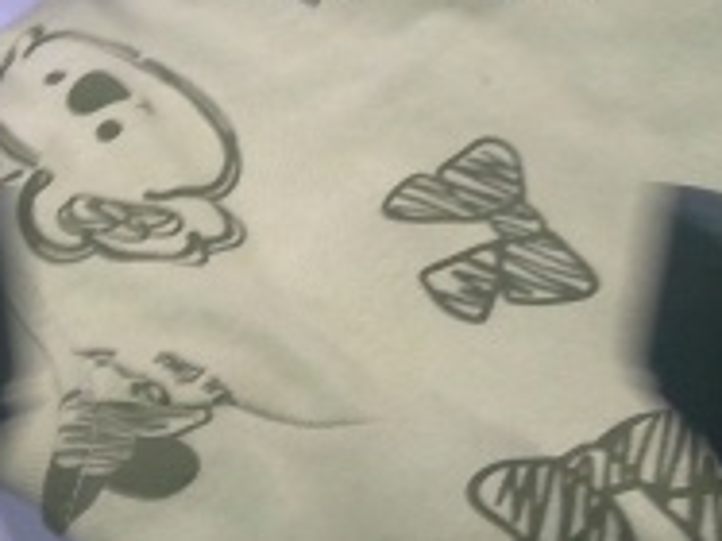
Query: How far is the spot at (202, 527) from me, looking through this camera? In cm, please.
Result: 12.8 centimeters.
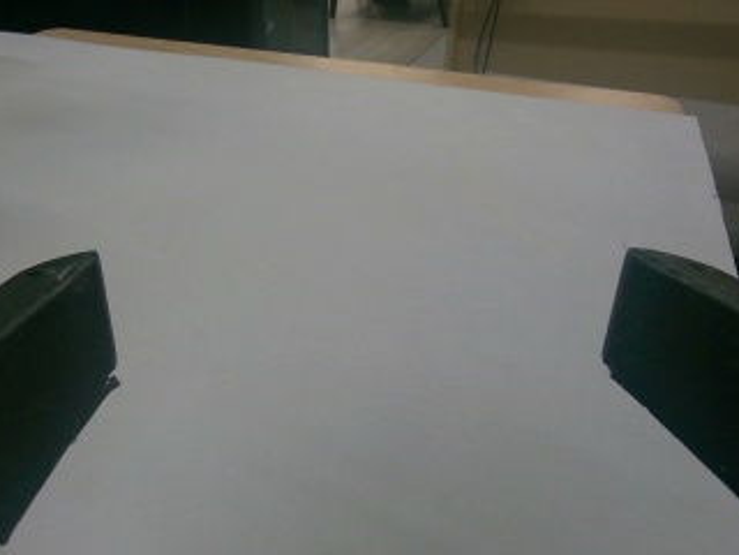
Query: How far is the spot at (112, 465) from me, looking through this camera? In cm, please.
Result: 16.4 centimeters.
